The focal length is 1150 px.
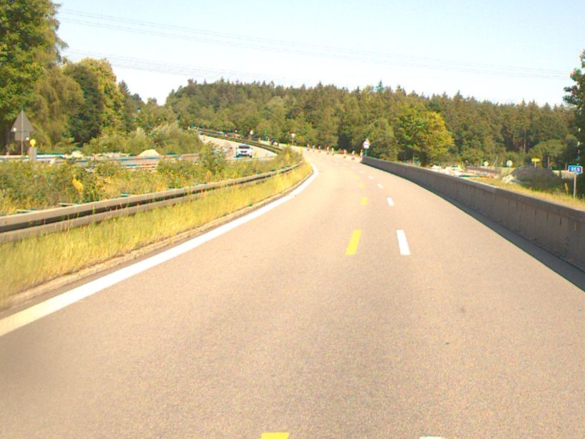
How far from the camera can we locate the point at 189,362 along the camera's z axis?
345 inches

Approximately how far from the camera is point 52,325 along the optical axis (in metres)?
10.7

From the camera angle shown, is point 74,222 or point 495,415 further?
point 74,222

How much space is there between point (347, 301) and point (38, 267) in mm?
3441

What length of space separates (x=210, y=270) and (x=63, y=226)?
203 cm

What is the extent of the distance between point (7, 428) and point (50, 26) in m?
68.1

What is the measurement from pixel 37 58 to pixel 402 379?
214 feet

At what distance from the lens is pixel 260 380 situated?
26.4ft

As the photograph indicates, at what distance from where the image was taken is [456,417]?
6761 mm

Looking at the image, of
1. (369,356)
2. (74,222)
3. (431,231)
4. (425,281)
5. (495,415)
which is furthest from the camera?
(431,231)

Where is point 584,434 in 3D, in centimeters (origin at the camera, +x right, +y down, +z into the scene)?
(161, 114, 631)

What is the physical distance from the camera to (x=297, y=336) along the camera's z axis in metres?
9.84

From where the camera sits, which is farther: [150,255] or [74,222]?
[150,255]

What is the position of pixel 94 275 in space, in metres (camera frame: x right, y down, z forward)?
(-2.46, 0.66, 14.89)

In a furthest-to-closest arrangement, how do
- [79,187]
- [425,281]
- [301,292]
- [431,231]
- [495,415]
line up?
[431,231], [79,187], [425,281], [301,292], [495,415]

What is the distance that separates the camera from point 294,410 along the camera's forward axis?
23.1 feet

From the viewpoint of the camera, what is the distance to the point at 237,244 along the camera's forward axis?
19950mm

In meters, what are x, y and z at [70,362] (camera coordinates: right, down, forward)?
(-1.61, 0.99, 8.75)

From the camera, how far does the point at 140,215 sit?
1970 cm

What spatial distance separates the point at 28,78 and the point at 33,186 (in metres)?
45.8

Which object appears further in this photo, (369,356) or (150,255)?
(150,255)

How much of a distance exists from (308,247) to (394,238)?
8.16ft

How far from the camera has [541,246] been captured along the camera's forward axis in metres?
19.2
